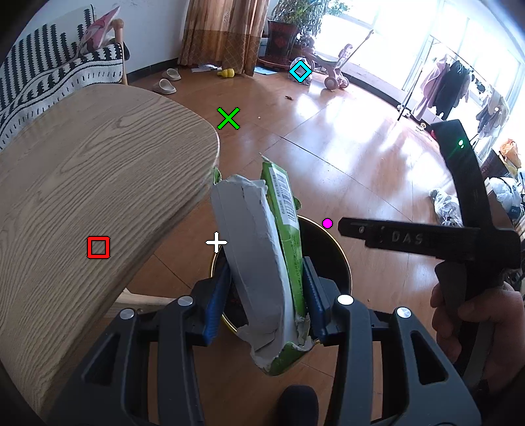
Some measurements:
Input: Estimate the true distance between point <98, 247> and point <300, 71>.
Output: Roughly 2098 millimetres.
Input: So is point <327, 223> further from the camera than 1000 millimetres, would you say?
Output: Nope
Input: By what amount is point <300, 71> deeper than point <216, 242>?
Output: 991 millimetres behind.
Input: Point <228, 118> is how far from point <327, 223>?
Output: I'd say 768 millimetres.
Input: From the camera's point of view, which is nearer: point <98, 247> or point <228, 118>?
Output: Going with point <98, 247>.
